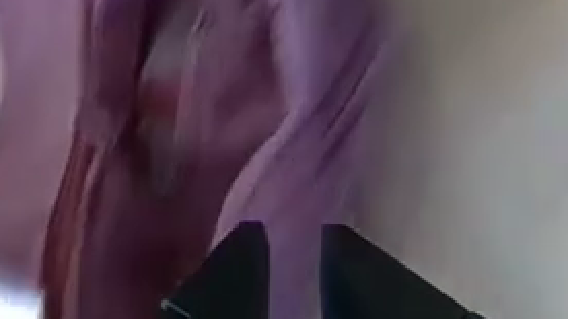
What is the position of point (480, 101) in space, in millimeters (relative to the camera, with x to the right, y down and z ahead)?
(51, -15, 178)

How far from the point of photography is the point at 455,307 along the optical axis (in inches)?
3.09

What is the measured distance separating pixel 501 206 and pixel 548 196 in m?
0.011

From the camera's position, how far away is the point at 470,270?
171 millimetres

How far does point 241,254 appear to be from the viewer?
0.092 meters

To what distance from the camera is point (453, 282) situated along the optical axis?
17.3 centimetres

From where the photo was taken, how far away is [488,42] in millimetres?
180

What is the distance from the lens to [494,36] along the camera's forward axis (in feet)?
0.587

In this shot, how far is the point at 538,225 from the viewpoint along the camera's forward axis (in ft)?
0.538

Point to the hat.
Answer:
(178, 120)

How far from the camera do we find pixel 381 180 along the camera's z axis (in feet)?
0.625

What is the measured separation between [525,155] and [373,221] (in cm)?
4.4

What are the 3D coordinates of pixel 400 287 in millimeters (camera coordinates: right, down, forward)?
(14, 16, 83)
